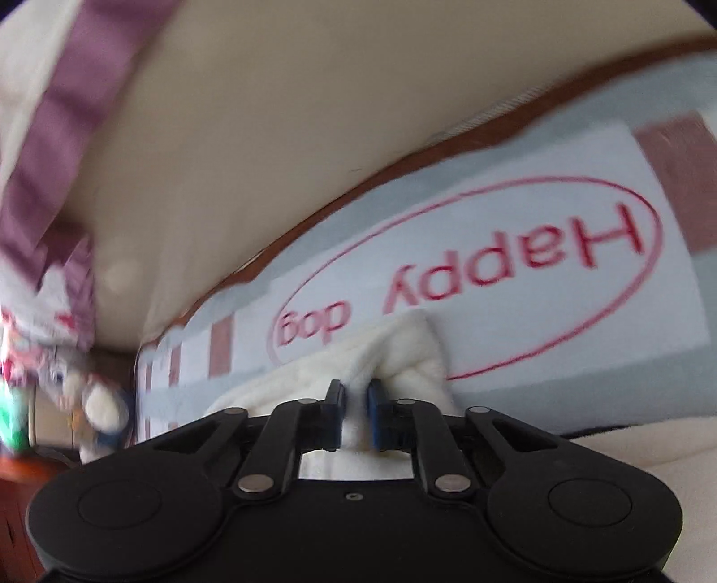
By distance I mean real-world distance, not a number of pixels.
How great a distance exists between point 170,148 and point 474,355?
0.201 metres

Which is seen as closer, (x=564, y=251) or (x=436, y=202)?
(x=564, y=251)

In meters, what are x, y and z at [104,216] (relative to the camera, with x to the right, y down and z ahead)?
(-0.211, -0.079, 0.214)

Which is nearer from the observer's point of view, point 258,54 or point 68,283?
point 258,54

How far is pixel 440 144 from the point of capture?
0.160 meters

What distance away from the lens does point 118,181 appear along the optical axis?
17.9 centimetres

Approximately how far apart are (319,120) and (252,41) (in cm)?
6.2

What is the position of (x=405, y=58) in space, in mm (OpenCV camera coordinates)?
(23, -117, 121)

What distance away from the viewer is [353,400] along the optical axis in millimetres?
129

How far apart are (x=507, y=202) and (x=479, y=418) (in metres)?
0.093

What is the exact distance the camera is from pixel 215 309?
0.340 meters

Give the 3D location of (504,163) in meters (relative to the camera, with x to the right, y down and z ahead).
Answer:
(0.066, -0.065, 0.128)

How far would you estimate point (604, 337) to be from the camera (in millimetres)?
93

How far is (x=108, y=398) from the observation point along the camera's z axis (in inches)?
24.78

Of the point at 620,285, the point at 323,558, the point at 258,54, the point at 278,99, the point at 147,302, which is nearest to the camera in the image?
the point at 323,558

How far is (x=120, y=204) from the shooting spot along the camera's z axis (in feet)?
0.671

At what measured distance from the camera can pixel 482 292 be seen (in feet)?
0.433

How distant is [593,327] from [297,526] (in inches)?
4.32

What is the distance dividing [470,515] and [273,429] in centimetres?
5.1

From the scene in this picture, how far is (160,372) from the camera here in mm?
510

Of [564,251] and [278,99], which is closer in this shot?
[564,251]

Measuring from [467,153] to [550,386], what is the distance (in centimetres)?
11.3

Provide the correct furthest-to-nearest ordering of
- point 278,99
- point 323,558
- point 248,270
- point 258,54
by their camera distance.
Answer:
point 248,270
point 278,99
point 258,54
point 323,558
